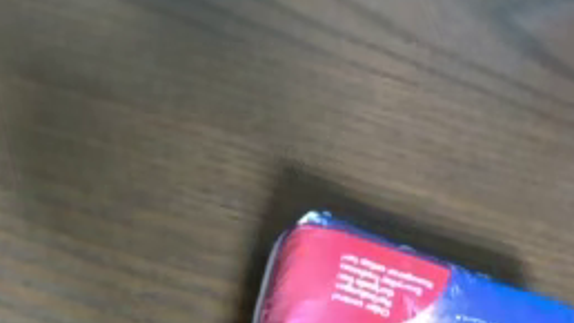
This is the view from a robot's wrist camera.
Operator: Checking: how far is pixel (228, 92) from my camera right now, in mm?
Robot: Roughly 369mm.
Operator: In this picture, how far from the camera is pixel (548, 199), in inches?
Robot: Roughly 16.4in.
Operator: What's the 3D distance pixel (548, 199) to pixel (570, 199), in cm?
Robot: Roughly 1.3cm.
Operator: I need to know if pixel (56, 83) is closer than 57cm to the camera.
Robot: Yes.
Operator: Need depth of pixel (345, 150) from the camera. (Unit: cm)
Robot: Roughly 38.3cm.
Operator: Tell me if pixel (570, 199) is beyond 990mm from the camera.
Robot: No.
